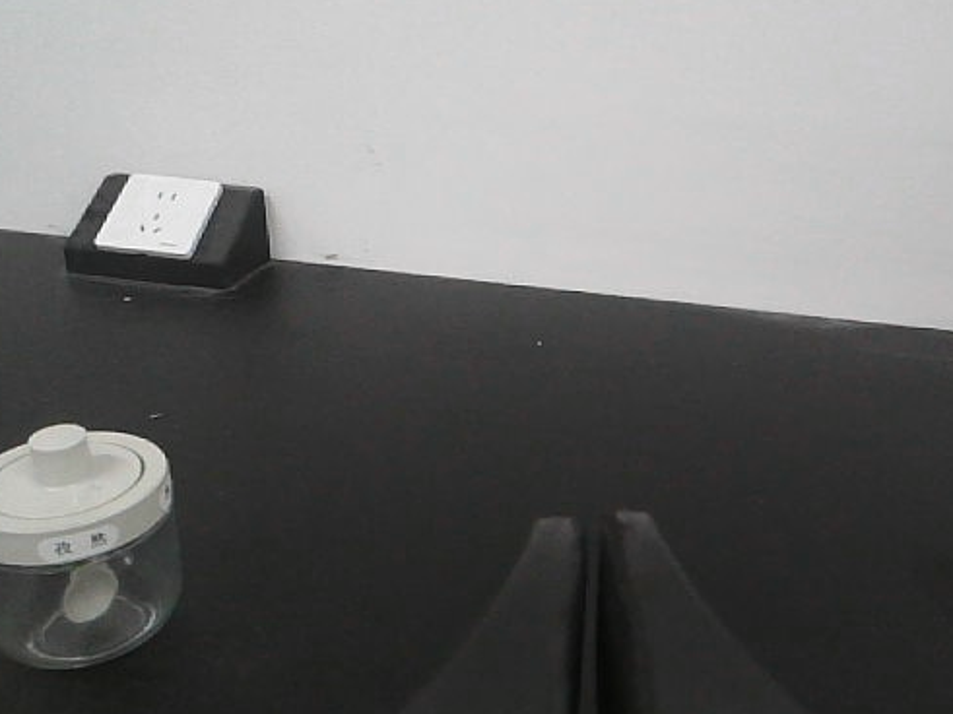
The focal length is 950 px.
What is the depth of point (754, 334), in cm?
82.2
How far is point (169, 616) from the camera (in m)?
0.45
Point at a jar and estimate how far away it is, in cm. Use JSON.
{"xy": [74, 546], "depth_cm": 38.2}
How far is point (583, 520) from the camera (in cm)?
54.8
